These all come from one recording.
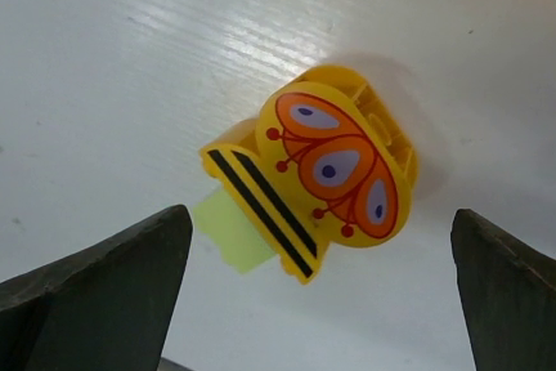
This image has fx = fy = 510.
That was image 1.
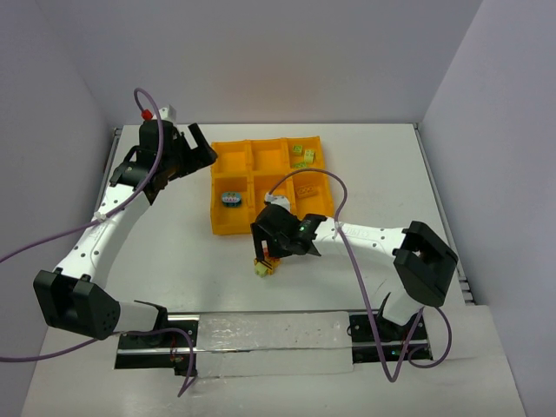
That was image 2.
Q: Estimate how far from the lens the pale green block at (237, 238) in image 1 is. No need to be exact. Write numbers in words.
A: nineteen centimetres
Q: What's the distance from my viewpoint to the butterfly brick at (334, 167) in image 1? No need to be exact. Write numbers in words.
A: seventeen centimetres
